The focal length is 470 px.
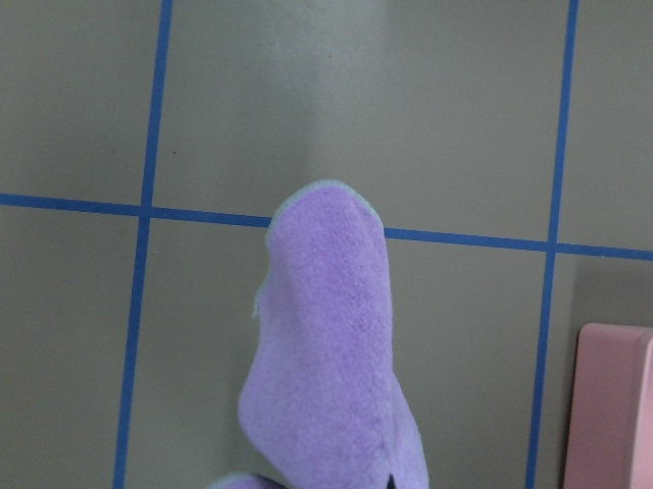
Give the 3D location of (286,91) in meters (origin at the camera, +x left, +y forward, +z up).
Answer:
(0.040, 0.450, 0.145)

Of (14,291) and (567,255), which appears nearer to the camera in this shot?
(14,291)

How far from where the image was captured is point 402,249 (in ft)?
1.525

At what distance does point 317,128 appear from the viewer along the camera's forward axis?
0.454m

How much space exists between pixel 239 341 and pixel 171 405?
85mm

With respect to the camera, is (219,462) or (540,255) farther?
(540,255)

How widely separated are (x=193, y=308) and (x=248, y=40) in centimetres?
25.8

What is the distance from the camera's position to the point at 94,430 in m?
0.432

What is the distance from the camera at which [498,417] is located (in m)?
0.478

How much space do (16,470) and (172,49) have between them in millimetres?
410

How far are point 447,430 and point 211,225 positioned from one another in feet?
1.010

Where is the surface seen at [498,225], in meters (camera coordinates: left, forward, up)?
(-0.172, 0.476, 0.018)

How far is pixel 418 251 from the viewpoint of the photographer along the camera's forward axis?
46.7cm

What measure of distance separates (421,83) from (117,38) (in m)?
0.289

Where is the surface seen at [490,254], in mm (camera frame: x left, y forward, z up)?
(-164, 475, -11)

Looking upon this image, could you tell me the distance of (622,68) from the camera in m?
0.490

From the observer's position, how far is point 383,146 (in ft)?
1.514

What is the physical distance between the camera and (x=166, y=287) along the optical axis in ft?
1.439

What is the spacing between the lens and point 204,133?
17.38 inches

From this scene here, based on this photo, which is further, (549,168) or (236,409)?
(549,168)

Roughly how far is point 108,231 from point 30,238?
2.69 inches
